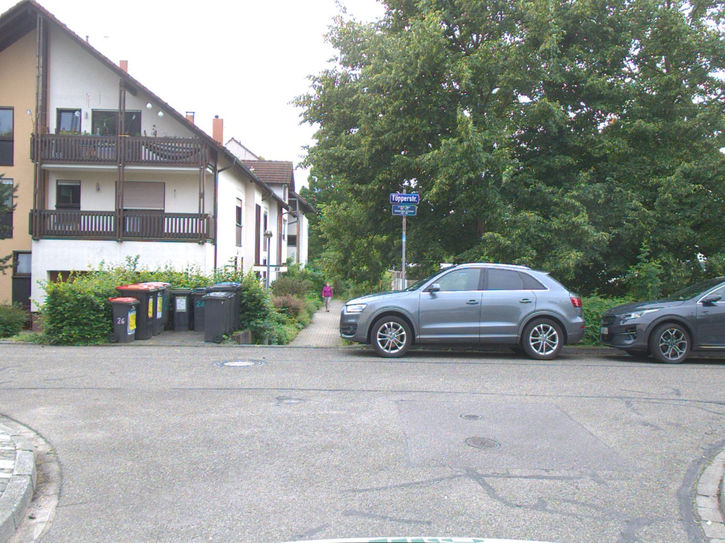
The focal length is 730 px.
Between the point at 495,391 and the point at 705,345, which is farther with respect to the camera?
the point at 705,345

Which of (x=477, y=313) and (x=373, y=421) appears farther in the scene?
(x=477, y=313)

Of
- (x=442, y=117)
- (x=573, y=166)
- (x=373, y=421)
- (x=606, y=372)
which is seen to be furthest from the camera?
(x=573, y=166)

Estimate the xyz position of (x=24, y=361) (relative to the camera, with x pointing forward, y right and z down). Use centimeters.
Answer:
(1136, -516, 132)

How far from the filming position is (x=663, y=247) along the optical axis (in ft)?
52.8

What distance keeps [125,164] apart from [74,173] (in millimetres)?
2827

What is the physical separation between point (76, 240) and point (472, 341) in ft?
68.4

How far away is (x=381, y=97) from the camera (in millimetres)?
15363

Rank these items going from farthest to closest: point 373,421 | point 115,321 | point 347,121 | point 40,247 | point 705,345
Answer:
point 40,247 > point 347,121 > point 115,321 > point 705,345 > point 373,421

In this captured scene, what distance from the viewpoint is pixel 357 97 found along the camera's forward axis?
15.3 metres

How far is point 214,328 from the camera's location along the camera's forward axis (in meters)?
14.8

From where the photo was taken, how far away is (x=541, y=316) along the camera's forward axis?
495 inches

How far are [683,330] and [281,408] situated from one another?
7559 mm

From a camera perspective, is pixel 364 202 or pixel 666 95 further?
pixel 364 202

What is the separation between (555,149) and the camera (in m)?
17.6

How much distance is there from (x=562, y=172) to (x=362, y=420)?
1229 centimetres

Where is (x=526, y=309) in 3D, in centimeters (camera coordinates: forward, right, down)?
(1233, 278, 61)

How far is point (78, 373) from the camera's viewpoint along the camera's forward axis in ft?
33.9

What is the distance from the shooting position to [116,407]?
806 centimetres

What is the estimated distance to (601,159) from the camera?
18308mm

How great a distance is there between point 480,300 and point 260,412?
221 inches

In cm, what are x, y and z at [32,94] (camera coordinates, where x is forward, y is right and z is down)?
(2973, -1320, -675)

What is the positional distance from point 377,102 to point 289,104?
177 inches
